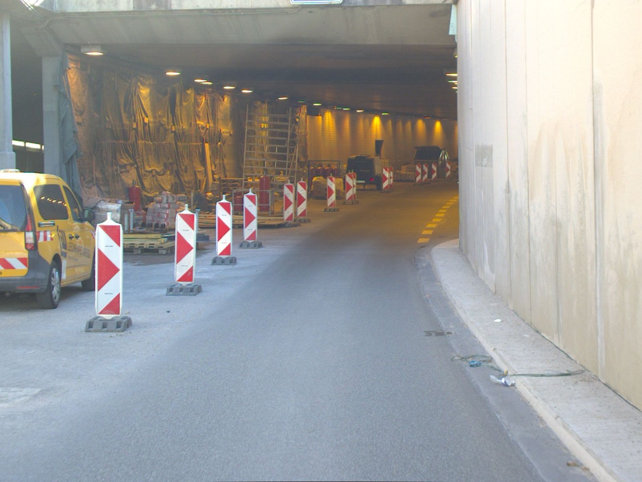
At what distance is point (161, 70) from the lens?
130 feet

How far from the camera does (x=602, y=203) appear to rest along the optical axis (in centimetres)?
1078

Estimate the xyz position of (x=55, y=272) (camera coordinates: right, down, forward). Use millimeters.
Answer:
(-3359, 390, 17379)

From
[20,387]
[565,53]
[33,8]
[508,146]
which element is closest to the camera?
[20,387]

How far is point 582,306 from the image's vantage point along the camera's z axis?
11869 millimetres

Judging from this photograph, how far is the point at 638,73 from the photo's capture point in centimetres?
918

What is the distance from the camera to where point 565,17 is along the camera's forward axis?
12.3 m

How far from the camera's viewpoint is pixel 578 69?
38.4 feet

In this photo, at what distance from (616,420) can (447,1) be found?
20185 millimetres

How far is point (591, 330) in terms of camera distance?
37.4 ft

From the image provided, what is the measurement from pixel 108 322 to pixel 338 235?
1872cm

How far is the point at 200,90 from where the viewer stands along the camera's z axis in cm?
4567

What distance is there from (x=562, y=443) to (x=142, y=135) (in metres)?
29.9

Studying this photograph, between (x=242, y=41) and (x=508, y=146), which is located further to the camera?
(x=242, y=41)

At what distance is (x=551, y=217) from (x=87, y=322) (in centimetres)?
581

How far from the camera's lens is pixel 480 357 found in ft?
42.9

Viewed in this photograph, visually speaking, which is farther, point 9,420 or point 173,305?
point 173,305

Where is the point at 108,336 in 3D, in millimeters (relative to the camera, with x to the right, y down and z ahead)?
(-2275, 1020, 14734)

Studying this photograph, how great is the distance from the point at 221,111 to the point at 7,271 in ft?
106

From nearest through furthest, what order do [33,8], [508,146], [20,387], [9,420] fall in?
[9,420]
[20,387]
[508,146]
[33,8]

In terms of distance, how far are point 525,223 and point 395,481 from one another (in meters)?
8.83

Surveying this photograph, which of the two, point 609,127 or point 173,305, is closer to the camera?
point 609,127

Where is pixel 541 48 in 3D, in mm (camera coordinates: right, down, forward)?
(2288, -1987, 14300)
